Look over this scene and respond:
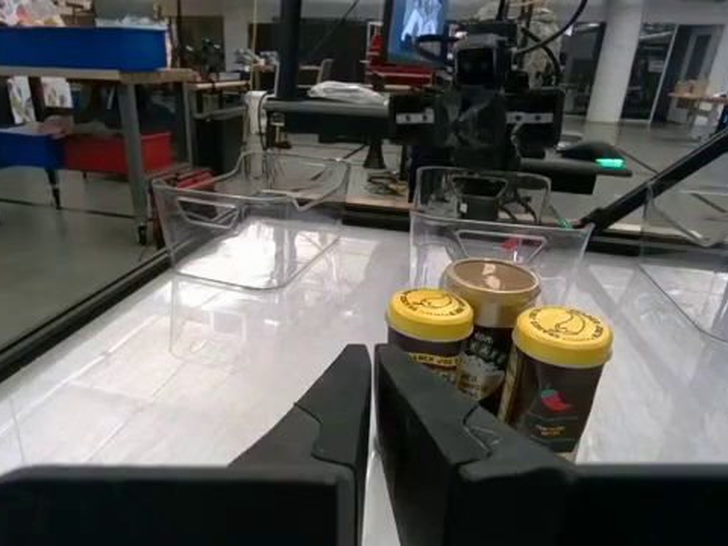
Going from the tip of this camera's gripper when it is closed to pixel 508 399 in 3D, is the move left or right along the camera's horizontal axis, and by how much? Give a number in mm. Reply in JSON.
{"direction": "right", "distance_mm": 80}

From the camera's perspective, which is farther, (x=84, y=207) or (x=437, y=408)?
(x=84, y=207)

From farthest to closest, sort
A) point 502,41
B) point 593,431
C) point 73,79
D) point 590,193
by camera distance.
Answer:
point 73,79, point 590,193, point 502,41, point 593,431

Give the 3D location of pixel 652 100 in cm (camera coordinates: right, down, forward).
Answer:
(239.4, -143.4, 426.6)

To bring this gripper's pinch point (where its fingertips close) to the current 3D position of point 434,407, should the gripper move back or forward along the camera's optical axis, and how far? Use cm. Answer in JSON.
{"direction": "back", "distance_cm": 3.5}

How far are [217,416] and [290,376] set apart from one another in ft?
0.231

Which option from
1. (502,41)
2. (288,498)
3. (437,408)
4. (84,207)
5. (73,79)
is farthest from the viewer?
(84,207)

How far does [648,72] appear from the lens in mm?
4207

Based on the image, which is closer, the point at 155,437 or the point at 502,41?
the point at 155,437

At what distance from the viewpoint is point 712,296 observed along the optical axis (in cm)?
59.3

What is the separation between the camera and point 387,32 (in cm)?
105.4

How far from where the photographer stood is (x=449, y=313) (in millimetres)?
273

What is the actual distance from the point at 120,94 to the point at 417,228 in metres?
2.776

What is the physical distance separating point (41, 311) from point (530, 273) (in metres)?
2.468

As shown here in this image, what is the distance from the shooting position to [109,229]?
127.78 inches

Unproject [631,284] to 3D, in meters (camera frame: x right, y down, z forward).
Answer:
(0.324, 0.014, 0.620)

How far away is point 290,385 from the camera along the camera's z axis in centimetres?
38.4

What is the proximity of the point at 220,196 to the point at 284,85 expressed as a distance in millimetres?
747

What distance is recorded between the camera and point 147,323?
0.459 metres

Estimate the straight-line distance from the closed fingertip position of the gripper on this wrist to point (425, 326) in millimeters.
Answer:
158

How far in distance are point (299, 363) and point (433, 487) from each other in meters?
0.358

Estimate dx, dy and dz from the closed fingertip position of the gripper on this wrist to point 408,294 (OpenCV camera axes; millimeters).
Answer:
(24, -8, 179)

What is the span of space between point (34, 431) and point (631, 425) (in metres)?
0.423

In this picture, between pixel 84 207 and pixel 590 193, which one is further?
pixel 84 207

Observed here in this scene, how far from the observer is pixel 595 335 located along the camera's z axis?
0.849 feet

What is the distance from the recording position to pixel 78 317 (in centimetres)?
44.6

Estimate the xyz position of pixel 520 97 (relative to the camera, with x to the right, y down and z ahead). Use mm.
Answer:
(164, -185, 533)
